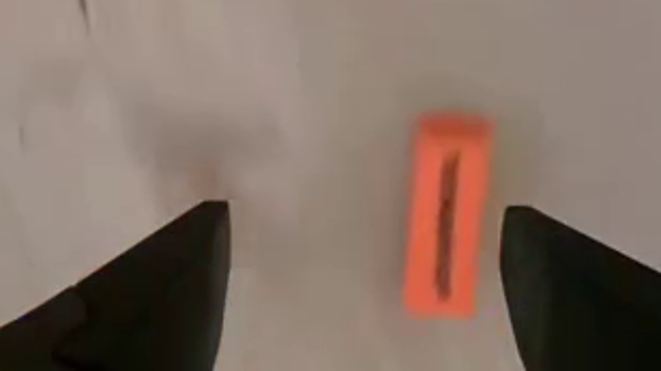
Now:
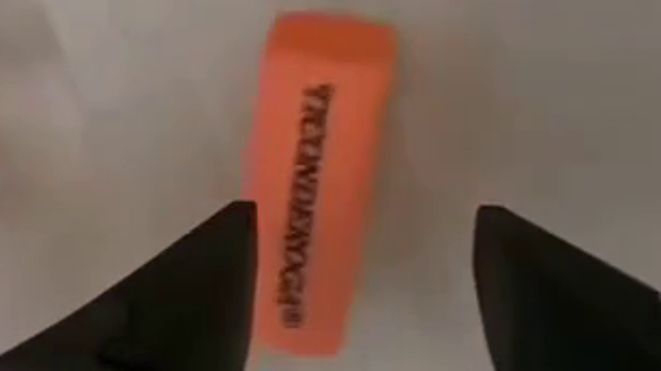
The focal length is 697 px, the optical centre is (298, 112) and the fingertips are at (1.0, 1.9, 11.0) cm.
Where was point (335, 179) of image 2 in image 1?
[465, 208]
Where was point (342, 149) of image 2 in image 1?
[468, 189]
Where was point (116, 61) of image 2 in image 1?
[320, 149]
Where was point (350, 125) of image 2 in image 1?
[472, 175]
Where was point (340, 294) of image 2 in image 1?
[471, 281]
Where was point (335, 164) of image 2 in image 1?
[464, 198]
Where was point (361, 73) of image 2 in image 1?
[476, 144]
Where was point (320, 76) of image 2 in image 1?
[451, 145]
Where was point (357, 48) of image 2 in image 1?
[472, 130]
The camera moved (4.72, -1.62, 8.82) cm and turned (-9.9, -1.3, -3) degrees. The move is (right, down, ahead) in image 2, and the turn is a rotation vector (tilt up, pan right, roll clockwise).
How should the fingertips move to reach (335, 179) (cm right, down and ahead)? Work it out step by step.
Same point in image 1: (465, 208)
Lens distortion: small
Without the rotation = (465, 208) rotated by (9.9, 1.3, 3) degrees = (478, 96)
Parallax in x = 478 - 335 = 143 px
Pixels from centre = 478 - 298 = 180 px
Depth = (focal length * move right - pixels from centre * move ahead) / parallax = (697 * 4.72 - 180 * 8.82) / 143 = (3289.84 - 1587.6) / 143 = 1702.24 / 143 = 11.9 cm
Right of the camera = (x - centre x) * depth / focal length = (335 - 298) * 11.9 / 697 = 0.6 cm
Down from the camera = (y - centre y) * depth / focal length = (179 - 112) * 11.9 / 697 = 1.1 cm
From the fingertips = (right, down, depth) - fingertips = (0.6, 1.1, 11.9) - (1.0, 1.9, 11.0) = (-0.4, -0.8, 0.9) cm
If I closed now, would that point be between the fingertips? maybe
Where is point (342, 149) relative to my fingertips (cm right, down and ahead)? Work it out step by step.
Same point in image 1: (468, 189)
Lens distortion: small
Without the rotation = (468, 189) rotated by (9.9, 1.3, 3) degrees = (483, 78)
Parallax in x = 483 - 342 = 141 px
Pixels from centre = 483 - 298 = 185 px
Depth = (focal length * move right - pixels from centre * move ahead) / parallax = (697 * 4.72 - 185 * 8.82) / 141 = (3289.84 - 1631.7) / 141 = 1658.14 / 141 = 11.8 cm
Right of the camera = (x - centre x) * depth / focal length = (342 - 298) * 11.8 / 697 = 0.7 cm
Down from the camera = (y - centre y) * depth / focal length = (149 - 112) * 11.8 / 697 = 0.6 cm
From the fingertips = (right, down, depth) - fingertips = (0.7, 0.6, 11.8) - (1.0, 1.9, 11.0) = (-0.3, -1.3, 0.8) cm
If I closed now, would that point be between the fingertips? maybe
